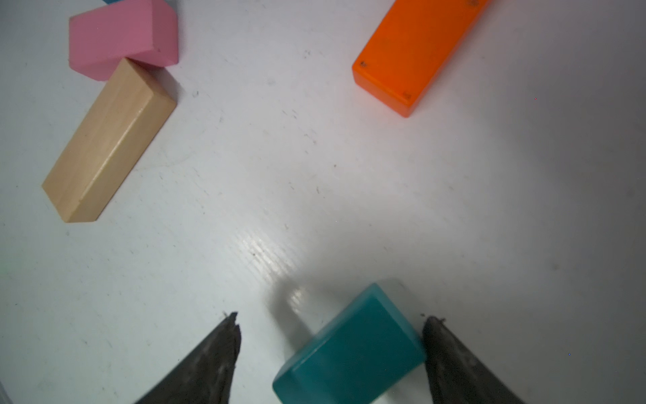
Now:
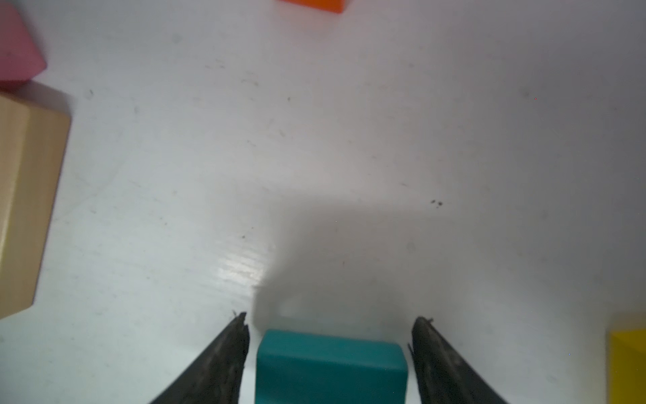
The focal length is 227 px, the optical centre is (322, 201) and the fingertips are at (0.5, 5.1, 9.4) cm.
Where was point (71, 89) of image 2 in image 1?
[185, 85]
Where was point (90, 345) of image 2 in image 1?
[116, 271]
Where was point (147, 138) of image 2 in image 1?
[219, 143]
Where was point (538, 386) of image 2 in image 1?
out of view
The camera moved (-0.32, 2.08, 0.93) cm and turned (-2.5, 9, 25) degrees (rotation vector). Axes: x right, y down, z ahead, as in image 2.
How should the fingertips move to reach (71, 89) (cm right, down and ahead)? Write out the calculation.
Match in image 1: (185, 85)
Lens distortion: small
Corrected for the turn = (185, 85) rotated by (2.5, -9, -25) degrees = (81, 144)
Shift in y = 144 − 89 = 55 px
Pixels from centre = 144 − 201 = -57 px
Depth = (focal length × move down − pixels from centre × move ahead) / shift = (227 × 2.08 − (-57) × 0.93) / 55 = (472.16 − (-53.01)) / 55 = 525.17 / 55 = 9.5 cm
Right of the camera ≈ -10.5 cm
Down from the camera ≈ -4.4 cm
From the fingertips = (right, down, depth) − fingertips = (-10.5, -4.4, 9.5) − (0.5, 5.1, 9.4) = (-11.0, -9.5, 0.1) cm
If I closed now, would that point be between the fingertips? no
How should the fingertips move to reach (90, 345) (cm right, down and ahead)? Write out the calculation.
Match in image 1: (116, 271)
Lens distortion: small, but non-square pixels can throw off triangulation
Depth by eye ≈ 10.4 cm
Right of the camera ≈ -10.7 cm
Down from the camera ≈ 6.2 cm
From the fingertips = (right, down, depth) − fingertips = (-10.7, 6.2, 10.4) − (0.5, 5.1, 9.4) = (-11.2, 1.1, 1.0) cm
If I closed now, would that point be between the fingertips? no
